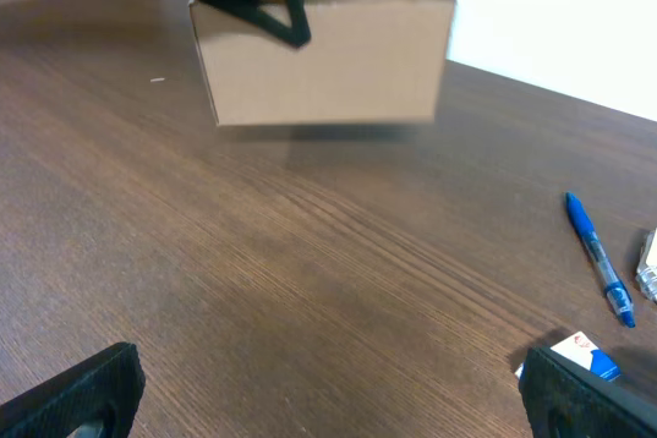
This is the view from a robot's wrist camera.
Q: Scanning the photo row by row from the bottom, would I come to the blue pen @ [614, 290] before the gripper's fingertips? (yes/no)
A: no
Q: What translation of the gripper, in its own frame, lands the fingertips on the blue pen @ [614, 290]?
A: right by 20.4cm, down by 9.7cm, forward by 16.8cm
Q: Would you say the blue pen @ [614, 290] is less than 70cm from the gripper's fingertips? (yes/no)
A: yes
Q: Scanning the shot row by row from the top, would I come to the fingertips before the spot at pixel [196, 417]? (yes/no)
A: yes
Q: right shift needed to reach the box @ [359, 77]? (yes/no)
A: yes
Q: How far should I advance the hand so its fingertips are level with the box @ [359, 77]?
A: 26.2cm
